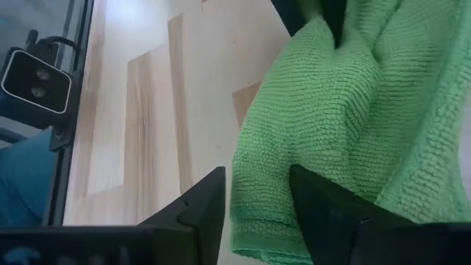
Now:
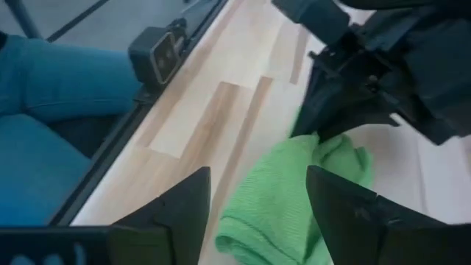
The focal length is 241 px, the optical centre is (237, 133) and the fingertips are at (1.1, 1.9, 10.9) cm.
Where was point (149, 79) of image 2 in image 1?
[47, 118]
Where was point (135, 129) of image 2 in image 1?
[66, 184]
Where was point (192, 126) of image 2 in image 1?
[121, 133]
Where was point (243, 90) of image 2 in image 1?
[156, 51]
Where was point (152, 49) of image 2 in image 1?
[2, 83]
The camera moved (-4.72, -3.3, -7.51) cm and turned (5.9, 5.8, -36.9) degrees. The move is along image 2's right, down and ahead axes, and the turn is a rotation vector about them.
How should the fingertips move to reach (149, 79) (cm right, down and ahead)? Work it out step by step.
Same point in image 1: (47, 118)
Lens distortion: small
Corrected for the turn = (47, 118) rotated by (-5.9, -5.8, 36.9) degrees = (55, 16)
Parallax in x = 55 - 149 = -94 px
Pixels from centre = 55 - 237 = -182 px
Depth = (focal length × move right - pixels from centre × move ahead) / parallax = (241 × (-4.72) - (-182) × (-7.51)) / (-94) = (-1137.52 - 1366.82) / (-94) = -2504.34 / (-94) = 26.6 cm
Right of the camera = (x - centre x) × depth / focal length = (149 - 237) × 26.6 / 241 = -9.7 cm
Down from the camera = (y - centre y) × depth / focal length = (79 - 133) × 26.6 / 241 = -6.0 cm
Offset = (right, down, depth) - fingertips = (-9.7, -6.0, 26.6) - (1.1, 1.9, 10.9) = (-10.8, -7.9, 15.7) cm
Between the fingers? no
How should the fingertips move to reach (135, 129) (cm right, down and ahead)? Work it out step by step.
Same point in image 1: (66, 184)
Lens distortion: small
Corrected for the turn = (66, 184) rotated by (-5.9, -5.8, 36.9) degrees = (23, 82)
Parallax in x = 23 - 135 = -112 px
Pixels from centre = 23 - 237 = -214 px
Depth = (focal length × move right - pixels from centre × move ahead) / parallax = (241 × (-4.72) - (-214) × (-7.51)) / (-112) = (-1137.52 - 1607.14) / (-112) = -2744.66 / (-112) = 24.5 cm
Right of the camera = (x - centre x) × depth / focal length = (135 - 237) × 24.5 / 241 = -10.4 cm
Down from the camera = (y - centre y) × depth / focal length = (129 - 133) × 24.5 / 241 = -0.4 cm
Offset = (right, down, depth) - fingertips = (-10.4, -0.4, 24.5) - (1.1, 1.9, 10.9) = (-11.5, -2.3, 13.6) cm
Between the fingers? no
